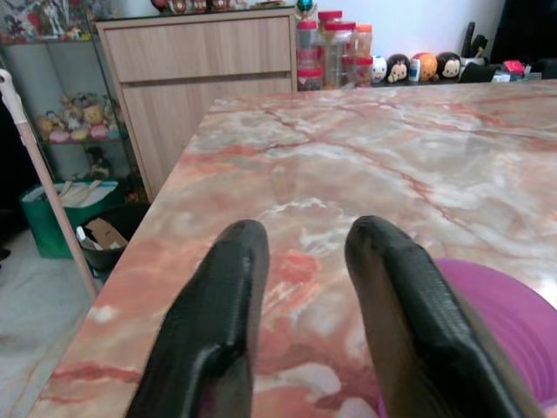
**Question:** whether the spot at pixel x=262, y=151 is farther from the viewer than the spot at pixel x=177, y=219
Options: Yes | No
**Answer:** Yes

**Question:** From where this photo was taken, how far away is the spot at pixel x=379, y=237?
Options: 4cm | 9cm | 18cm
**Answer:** 9cm

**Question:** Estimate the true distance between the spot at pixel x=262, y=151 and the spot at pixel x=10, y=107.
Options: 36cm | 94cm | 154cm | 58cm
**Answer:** 58cm

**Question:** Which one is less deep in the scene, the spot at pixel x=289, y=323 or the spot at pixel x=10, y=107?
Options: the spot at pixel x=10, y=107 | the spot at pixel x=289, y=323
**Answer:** the spot at pixel x=289, y=323

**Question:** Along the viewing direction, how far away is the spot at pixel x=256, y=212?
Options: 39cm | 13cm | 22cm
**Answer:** 39cm

